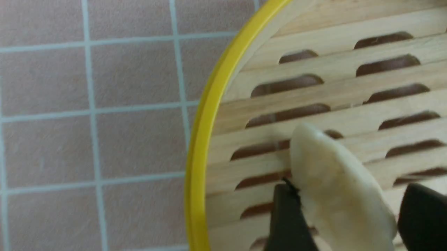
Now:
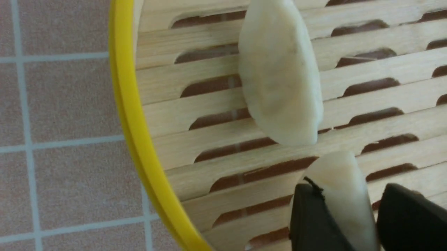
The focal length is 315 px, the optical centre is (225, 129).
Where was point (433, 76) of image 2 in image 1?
out of view
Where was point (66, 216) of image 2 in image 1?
out of view
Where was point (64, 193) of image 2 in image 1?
out of view
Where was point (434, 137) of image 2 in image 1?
out of view
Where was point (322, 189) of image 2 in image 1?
on the gripper
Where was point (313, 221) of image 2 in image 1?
on the gripper
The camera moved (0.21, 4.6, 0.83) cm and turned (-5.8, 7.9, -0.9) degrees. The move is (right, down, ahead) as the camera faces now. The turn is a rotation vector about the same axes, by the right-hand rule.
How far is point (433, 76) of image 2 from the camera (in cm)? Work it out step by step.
Same point in image 1: out of view, so can't triangulate
Estimated depth: about 16.1 cm
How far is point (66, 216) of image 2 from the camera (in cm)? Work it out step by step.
Same point in image 1: out of view, so can't triangulate
Estimated depth: about 14.5 cm
